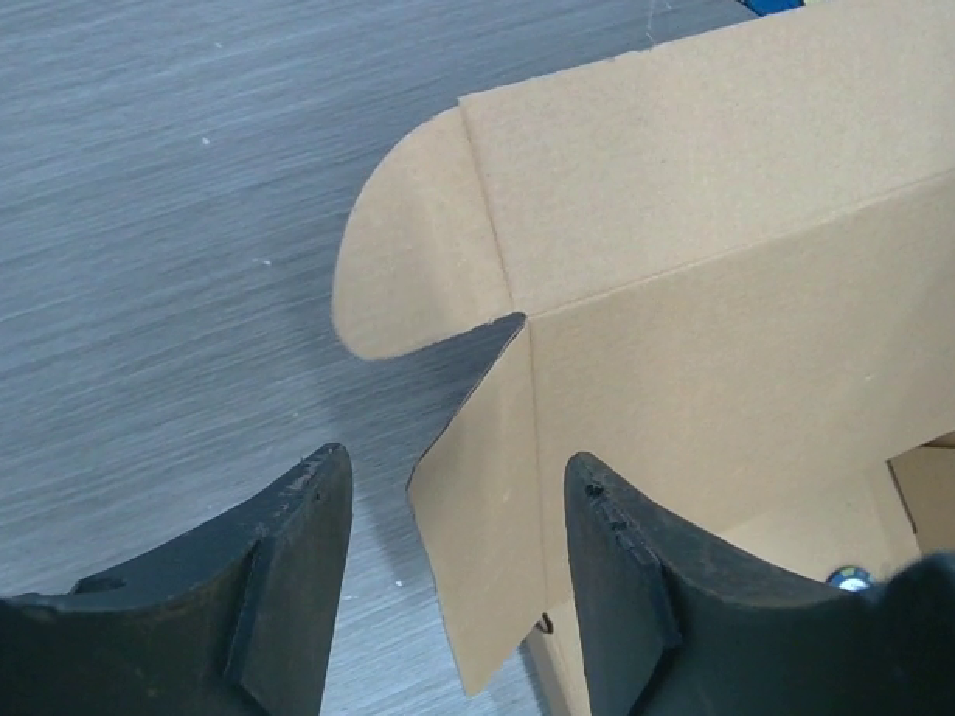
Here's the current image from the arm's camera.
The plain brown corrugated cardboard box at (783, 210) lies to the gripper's right.
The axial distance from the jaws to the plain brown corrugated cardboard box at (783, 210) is 8.2 cm.
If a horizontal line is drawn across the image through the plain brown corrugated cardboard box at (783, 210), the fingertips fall below it.
